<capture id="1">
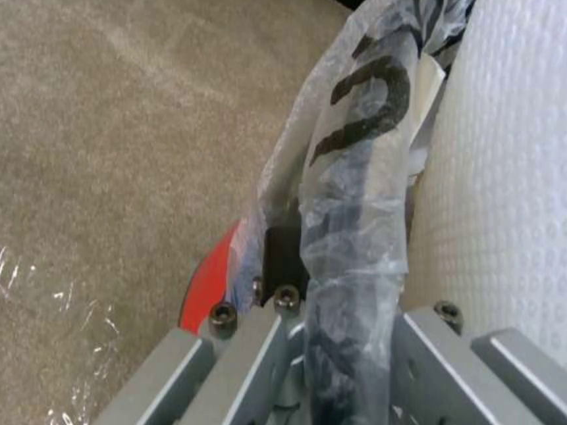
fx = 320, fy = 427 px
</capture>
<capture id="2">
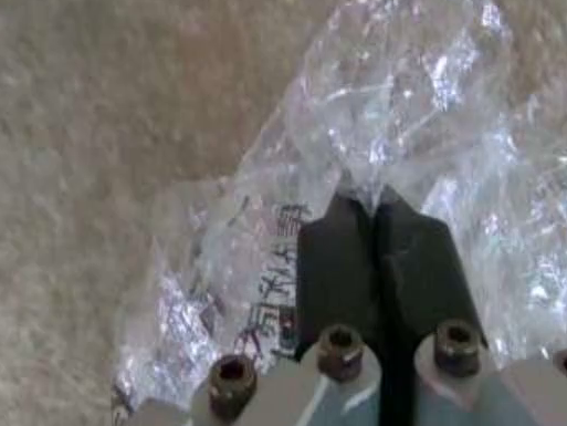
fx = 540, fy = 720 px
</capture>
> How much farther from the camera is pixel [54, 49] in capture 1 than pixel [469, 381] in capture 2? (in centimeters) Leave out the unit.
39.8
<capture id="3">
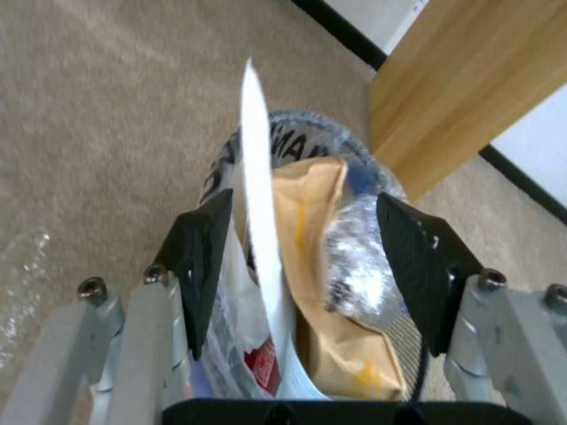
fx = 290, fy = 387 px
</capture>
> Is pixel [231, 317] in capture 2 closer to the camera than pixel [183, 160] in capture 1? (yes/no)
Yes
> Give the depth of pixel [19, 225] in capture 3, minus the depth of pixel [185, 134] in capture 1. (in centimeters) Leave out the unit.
-15.5
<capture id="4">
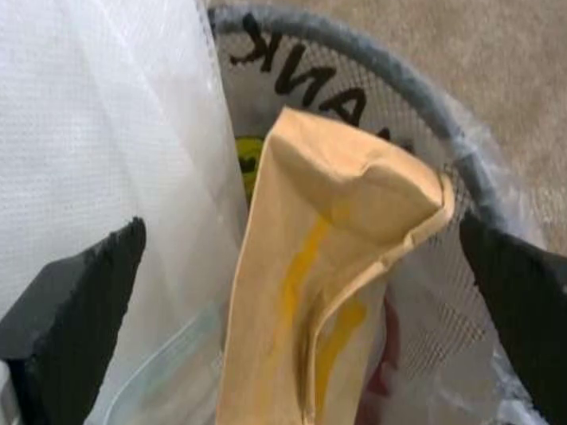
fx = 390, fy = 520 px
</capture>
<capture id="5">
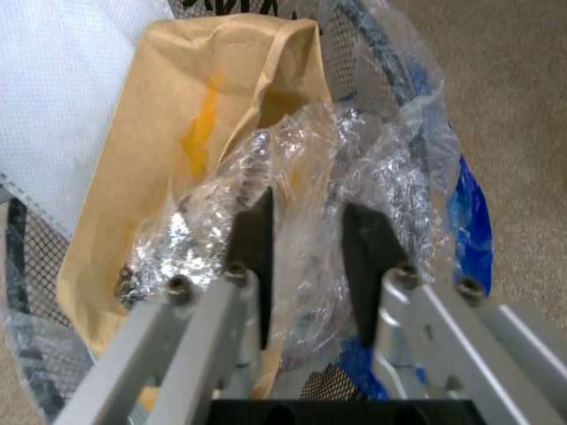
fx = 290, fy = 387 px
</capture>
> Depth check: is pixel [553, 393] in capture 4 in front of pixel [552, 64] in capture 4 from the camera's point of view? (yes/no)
Yes
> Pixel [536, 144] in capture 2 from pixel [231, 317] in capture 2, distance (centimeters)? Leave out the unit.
8.6
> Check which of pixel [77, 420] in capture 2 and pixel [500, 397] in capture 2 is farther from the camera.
pixel [77, 420] in capture 2
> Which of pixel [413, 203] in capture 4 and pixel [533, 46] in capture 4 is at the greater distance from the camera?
pixel [533, 46] in capture 4
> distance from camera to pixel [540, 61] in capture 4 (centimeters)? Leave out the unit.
60.9
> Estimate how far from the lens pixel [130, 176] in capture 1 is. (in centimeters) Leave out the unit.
44.8
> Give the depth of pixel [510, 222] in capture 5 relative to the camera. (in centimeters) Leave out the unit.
41.2
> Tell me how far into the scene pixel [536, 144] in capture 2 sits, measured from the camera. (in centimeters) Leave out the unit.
13.8
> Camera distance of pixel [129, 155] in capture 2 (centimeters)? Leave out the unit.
15.9
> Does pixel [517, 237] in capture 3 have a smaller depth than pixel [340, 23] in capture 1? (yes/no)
No
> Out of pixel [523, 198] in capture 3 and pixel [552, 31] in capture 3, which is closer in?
pixel [552, 31] in capture 3
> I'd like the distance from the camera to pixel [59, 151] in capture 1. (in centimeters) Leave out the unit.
42.8
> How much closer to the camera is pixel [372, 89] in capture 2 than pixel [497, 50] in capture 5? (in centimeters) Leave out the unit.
37.3
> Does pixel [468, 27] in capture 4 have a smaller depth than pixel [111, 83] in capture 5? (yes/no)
No
